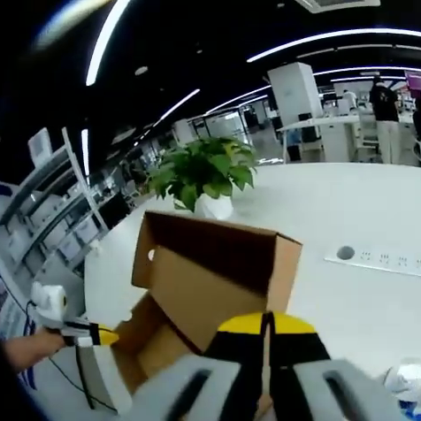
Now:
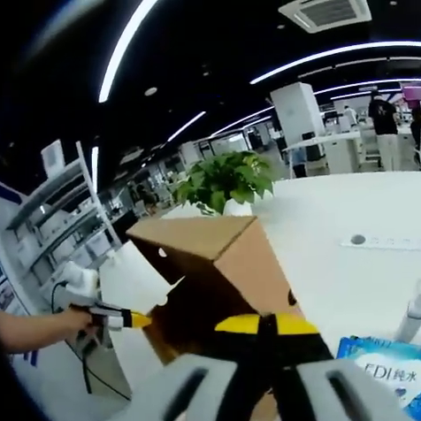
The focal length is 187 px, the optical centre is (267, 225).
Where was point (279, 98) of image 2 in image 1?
[276, 78]
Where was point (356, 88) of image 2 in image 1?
[358, 72]
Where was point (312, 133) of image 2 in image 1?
[309, 115]
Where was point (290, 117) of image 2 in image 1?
[287, 97]
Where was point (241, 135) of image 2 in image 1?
[236, 113]
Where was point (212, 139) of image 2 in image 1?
[207, 116]
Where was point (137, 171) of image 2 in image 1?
[130, 149]
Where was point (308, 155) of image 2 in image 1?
[303, 136]
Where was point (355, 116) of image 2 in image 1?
[354, 99]
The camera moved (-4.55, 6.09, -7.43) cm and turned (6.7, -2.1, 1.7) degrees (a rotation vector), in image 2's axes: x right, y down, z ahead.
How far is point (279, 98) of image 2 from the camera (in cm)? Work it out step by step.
Match in image 1: (276, 78)
Lens distortion: too large to triangulate
Estimated depth ≈ 468.2 cm
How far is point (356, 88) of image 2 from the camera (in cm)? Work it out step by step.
Match in image 1: (358, 72)
Lens distortion: too large to triangulate
Estimated depth ≈ 436.3 cm
